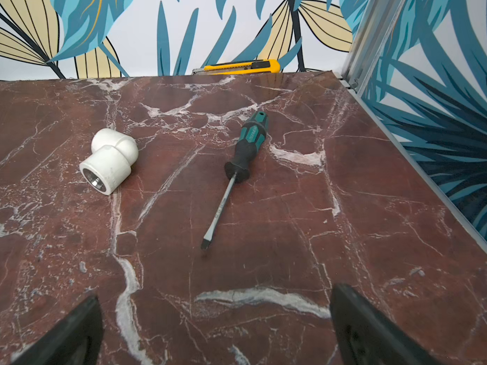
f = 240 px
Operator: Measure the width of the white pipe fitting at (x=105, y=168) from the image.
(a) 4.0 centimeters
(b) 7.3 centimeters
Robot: a
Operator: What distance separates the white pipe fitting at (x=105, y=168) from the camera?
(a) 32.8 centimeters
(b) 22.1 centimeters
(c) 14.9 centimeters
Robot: b
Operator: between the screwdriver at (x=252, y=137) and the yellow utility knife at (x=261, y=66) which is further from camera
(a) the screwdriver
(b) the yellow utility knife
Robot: b
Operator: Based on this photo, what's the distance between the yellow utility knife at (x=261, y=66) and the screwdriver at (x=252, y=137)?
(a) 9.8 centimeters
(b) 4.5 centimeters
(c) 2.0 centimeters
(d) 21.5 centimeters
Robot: d
